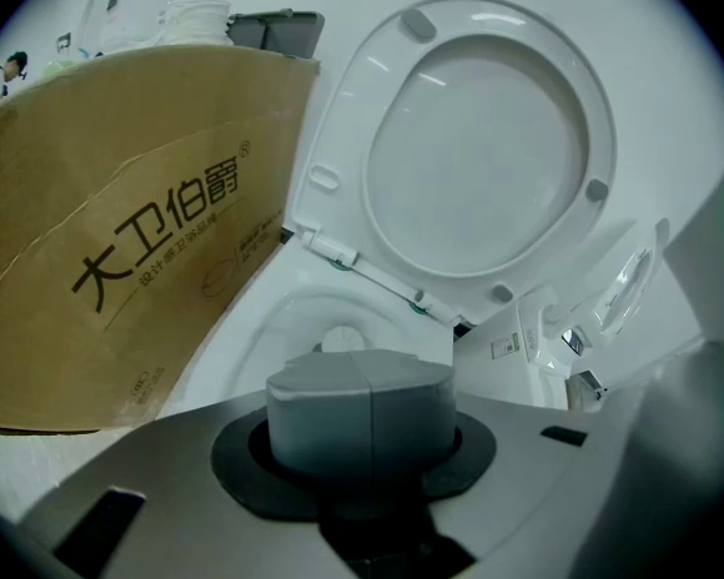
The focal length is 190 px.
1. In this picture, how far from the camera is point <438, 159>?
[1] 179 mm
[2] 312 mm
[3] 59 mm
[4] 103 mm
1
2. depth of point <224, 130>
[1] 205 mm
[2] 119 mm
1
3. Give me the range from the camera to point <267, 199>.
[1] 723 mm
[2] 468 mm
[3] 303 mm
[4] 1115 mm
2
